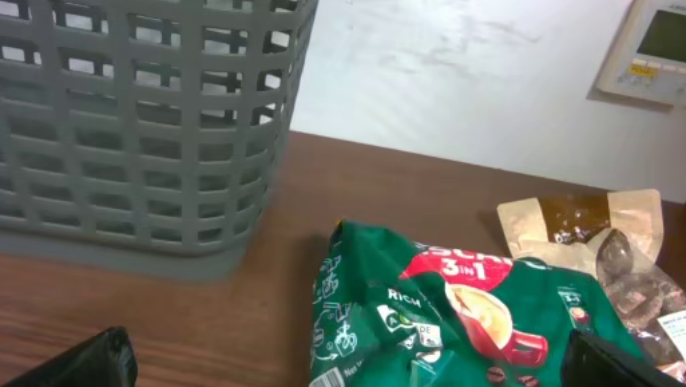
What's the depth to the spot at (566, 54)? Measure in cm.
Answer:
54.8cm from the camera.
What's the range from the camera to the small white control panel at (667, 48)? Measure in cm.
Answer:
53.0cm.
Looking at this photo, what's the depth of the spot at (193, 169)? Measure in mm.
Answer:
263mm, roughly.
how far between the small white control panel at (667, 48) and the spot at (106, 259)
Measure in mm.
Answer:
Around 659mm, point to point.
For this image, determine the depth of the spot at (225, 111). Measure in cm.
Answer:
That's 25.2cm.
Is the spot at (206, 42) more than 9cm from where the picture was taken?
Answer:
Yep
